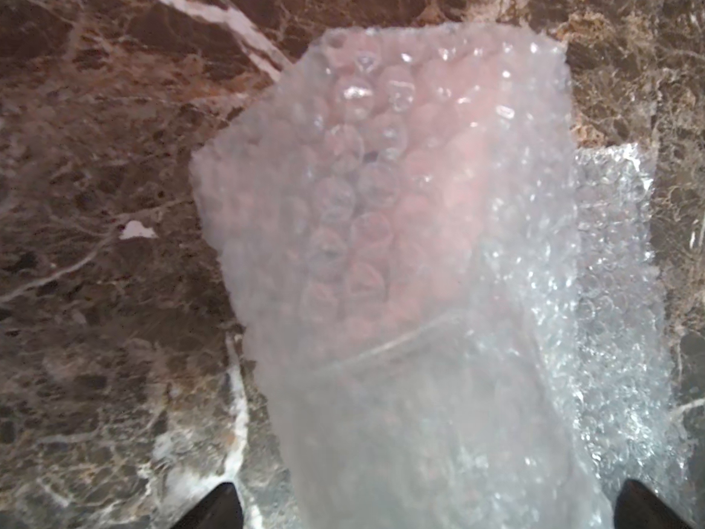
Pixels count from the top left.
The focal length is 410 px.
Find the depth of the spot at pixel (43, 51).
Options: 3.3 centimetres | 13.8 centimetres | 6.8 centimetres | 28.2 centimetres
13.8 centimetres

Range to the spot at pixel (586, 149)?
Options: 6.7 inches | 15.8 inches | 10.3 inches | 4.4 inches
6.7 inches

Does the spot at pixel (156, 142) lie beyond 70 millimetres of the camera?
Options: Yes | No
Yes

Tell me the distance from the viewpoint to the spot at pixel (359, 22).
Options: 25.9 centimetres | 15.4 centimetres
15.4 centimetres

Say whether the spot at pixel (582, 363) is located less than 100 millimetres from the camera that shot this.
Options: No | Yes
No

